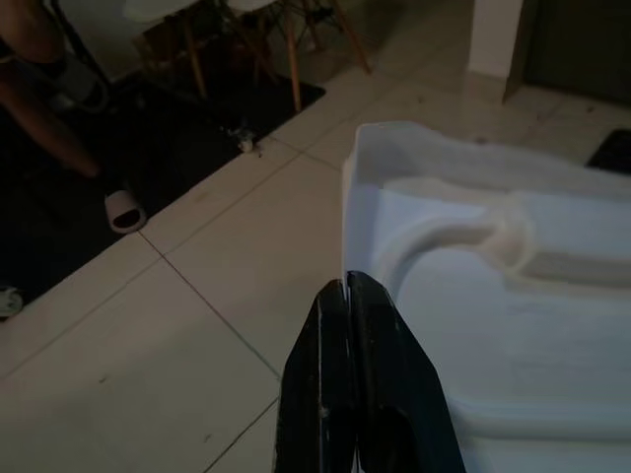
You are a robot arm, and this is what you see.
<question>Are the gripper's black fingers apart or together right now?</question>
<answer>The gripper is closed, with its fingers together.</answer>
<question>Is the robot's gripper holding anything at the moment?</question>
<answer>No, nothing can be seen held in the gripper.</answer>
<question>Hey, which is nearer the camera, the white tray at pixel (493, 286) or the surface at (75, 447)? Reply in plain English.</question>
<answer>It's the white tray at pixel (493, 286).</answer>
<question>Between the surface at (289, 382) and the surface at (501, 365), what's closest to the camera? Reply in plain English.</question>
<answer>Looks like the surface at (289, 382).</answer>
<question>I wonder if the surface at (436, 408) is further away from the camera than the surface at (471, 233). (Y/N)</question>
<answer>N.</answer>
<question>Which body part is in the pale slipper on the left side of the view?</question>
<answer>Foot</answer>
